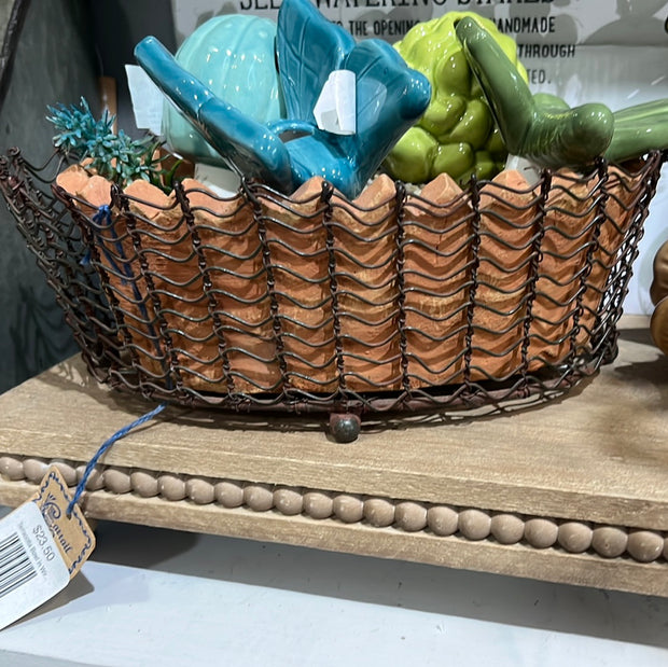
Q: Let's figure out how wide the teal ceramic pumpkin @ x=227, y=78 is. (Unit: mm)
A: Maybe 73 millimetres.
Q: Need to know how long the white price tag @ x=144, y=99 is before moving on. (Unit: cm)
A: I make the white price tag @ x=144, y=99 about 3.6 centimetres.
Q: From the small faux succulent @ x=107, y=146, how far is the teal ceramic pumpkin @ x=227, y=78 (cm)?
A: approx 6.3 centimetres
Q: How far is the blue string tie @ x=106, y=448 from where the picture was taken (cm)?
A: I'd estimate 42.0 centimetres.
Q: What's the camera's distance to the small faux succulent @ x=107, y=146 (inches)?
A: It's roughly 17.0 inches from the lens.
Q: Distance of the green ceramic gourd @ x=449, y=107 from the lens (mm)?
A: 449 millimetres.
